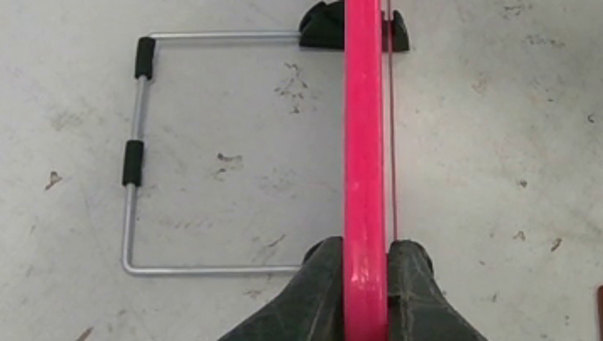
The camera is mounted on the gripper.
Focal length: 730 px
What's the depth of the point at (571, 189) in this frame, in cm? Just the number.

45.5

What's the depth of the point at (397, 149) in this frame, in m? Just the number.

0.456

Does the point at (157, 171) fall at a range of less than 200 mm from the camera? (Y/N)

N

